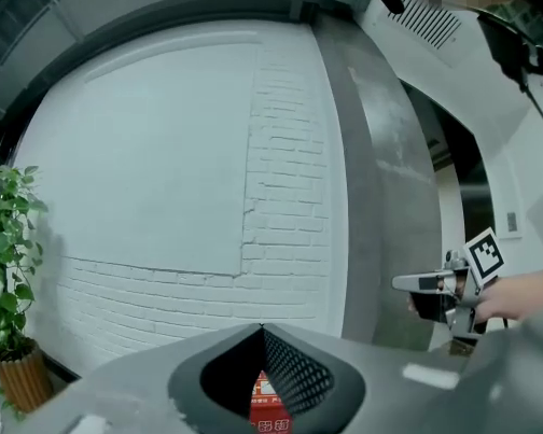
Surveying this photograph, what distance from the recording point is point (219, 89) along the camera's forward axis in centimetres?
77.2

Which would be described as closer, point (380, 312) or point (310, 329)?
point (380, 312)

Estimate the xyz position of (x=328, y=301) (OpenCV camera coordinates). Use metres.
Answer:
(0.254, 0.359, 0.639)

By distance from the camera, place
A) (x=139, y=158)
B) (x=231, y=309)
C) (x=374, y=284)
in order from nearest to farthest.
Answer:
(x=374, y=284)
(x=231, y=309)
(x=139, y=158)

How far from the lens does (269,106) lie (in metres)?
0.781

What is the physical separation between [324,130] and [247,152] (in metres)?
0.414

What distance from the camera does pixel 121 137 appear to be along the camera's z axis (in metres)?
0.660

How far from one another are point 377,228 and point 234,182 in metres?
0.573

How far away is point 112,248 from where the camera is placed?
0.557 metres

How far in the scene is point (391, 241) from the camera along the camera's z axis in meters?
0.463

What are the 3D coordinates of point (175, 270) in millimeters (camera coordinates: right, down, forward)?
(-403, 221, 585)

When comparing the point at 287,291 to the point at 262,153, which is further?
the point at 262,153

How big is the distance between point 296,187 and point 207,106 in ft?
2.074

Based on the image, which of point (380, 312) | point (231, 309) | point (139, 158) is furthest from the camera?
point (139, 158)

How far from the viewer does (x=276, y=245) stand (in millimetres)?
658

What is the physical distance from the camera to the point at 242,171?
69.6cm

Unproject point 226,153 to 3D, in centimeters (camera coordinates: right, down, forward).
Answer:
(-19.6, -29.1, 70.3)

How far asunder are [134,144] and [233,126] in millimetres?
534

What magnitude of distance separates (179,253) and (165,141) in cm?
55.7

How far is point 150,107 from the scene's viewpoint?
0.712 metres

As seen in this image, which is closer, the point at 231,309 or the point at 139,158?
the point at 231,309

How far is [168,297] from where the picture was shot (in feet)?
1.836

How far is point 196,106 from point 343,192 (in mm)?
850
